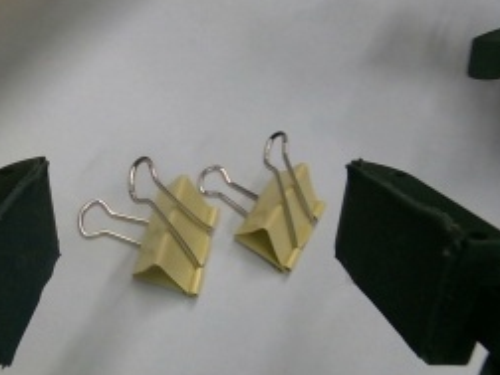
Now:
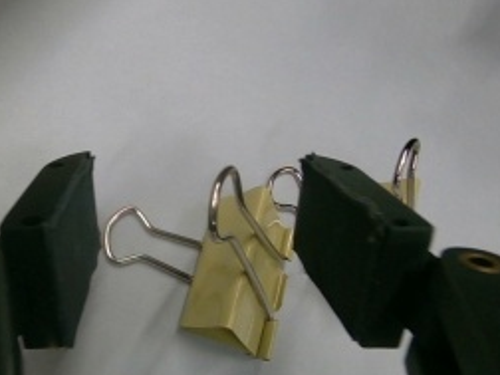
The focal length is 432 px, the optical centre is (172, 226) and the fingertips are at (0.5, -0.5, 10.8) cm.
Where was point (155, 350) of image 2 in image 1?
[117, 293]
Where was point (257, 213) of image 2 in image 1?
[178, 193]
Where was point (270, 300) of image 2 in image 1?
[197, 254]
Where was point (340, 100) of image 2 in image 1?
[258, 115]
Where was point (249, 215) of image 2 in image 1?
[169, 193]
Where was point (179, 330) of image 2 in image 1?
[133, 280]
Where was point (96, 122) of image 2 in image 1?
[71, 145]
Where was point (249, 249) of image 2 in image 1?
[172, 216]
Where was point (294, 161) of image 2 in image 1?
[221, 162]
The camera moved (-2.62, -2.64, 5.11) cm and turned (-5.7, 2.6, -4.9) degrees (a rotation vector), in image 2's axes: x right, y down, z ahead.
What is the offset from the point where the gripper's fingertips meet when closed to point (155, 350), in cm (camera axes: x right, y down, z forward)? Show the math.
Same point in image 1: (117, 293)
Lens distortion: small
Without the rotation = (117, 293) rotated by (5.7, -2.6, 4.9) degrees = (94, 244)
Shift in y = 244 - 350 = -106 px
Pixels from centre = 244 - 226 = 18 px
Depth = (focal length * move down - pixels from centre * move ahead) / shift = (432 * (-2.64) - 18 * 5.11) / (-106) = (-1140.48 - 91.98) / (-106) = -1232.46 / (-106) = 11.6 cm
Right of the camera = (x - centre x) * depth / focal length = (155 - 172) * 11.6 / 432 = -0.5 cm
Down from the camera = (y - centre y) * depth / focal length = (350 - 226) * 11.6 / 432 = 3.3 cm
Offset = (right, down, depth) - fingertips = (-0.5, 3.3, 11.6) - (0.5, -0.5, 10.8) = (-1.0, 3.8, 0.8) cm
Would the fingertips close on that exact spot? no
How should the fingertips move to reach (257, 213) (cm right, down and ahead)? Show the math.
Same point in image 1: (178, 193)
Lens distortion: small
Without the rotation = (178, 193) rotated by (5.7, -2.6, 4.9) degrees = (163, 149)
Shift in x = 163 - 257 = -94 px
Pixels from centre = 163 - 172 = -9 px
Depth = (focal length * move right - pixels from centre * move ahead) / shift = (432 * (-2.62) - (-9) * 5.11) / (-94) = (-1131.84 - (-45.99)) / (-94) = -1085.85 / (-94) = 11.6 cm
Right of the camera = (x - centre x) * depth / focal length = (257 - 172) * 11.6 / 432 = 2.3 cm
Down from the camera = (y - centre y) * depth / focal length = (213 - 226) * 11.6 / 432 = -0.3 cm
Offset = (right, down, depth) - fingertips = (2.3, -0.3, 11.6) - (0.5, -0.5, 10.8) = (1.8, 0.2, 0.8) cm
Would the fingertips close on that exact spot? maybe
